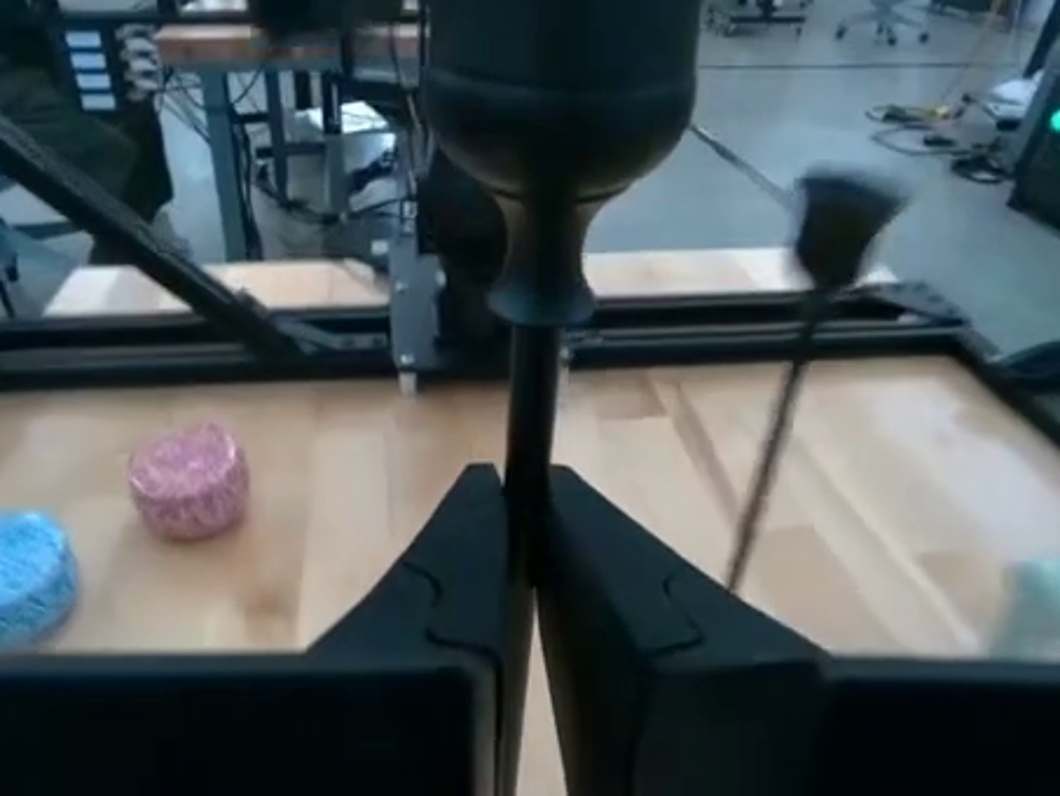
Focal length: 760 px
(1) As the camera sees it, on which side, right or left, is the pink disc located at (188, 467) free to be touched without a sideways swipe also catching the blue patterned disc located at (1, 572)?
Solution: right
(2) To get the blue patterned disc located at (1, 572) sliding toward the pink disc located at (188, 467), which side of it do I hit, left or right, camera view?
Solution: left
